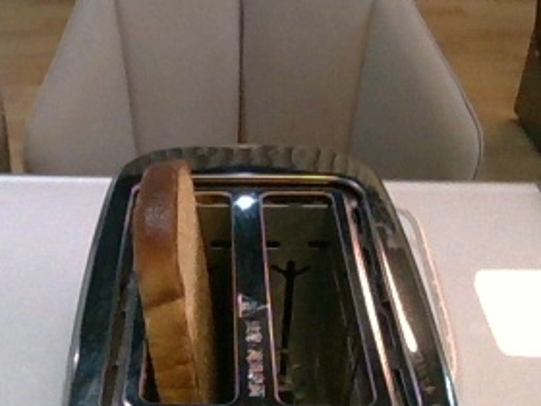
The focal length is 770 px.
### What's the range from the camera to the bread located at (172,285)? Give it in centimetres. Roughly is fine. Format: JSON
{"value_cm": 31}

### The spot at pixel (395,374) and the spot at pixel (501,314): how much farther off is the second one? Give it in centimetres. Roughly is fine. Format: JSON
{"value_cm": 32}

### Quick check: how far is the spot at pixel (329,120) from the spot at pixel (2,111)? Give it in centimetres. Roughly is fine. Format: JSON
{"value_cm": 39}

